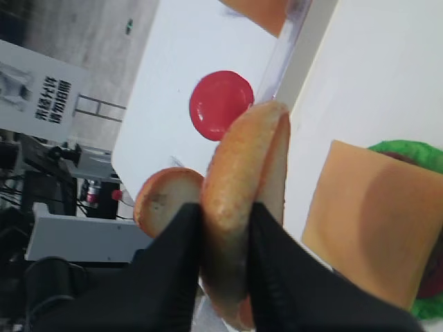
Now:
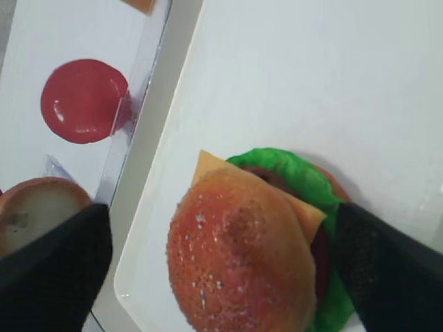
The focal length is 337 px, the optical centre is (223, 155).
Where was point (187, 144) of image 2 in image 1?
[307, 143]
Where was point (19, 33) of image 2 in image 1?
[152, 57]
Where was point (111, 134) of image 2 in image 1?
hidden
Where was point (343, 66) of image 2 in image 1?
out of view
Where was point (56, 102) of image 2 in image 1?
[199, 104]
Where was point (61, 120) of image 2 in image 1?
[201, 119]
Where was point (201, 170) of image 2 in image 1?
[333, 155]
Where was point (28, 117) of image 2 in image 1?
[155, 126]
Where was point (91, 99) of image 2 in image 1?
[224, 104]
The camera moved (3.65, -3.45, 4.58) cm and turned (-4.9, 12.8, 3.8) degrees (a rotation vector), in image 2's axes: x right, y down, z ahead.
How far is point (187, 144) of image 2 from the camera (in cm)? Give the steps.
Same point in image 1: (307, 143)
Lens distortion: small
With the camera's turn undone = (307, 143) rotated by (4.9, -12.8, -3.8) degrees = (228, 112)
Disparity in x = 228 − 187 = 41 px
Pixels from centre = 228 − 223 = 5 px
Depth = (focal length × move right − pixels from centre × move ahead) ÷ disparity = (337 × 3.65 − 5 × 4.58) ÷ 41 = (1230.05 − 22.9) ÷ 41 = 1207.15 ÷ 41 = 29.4 cm
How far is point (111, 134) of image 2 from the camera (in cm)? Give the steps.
Same point in image 1: hidden, so can't triangulate
Depth by eye ≈ 32.4 cm
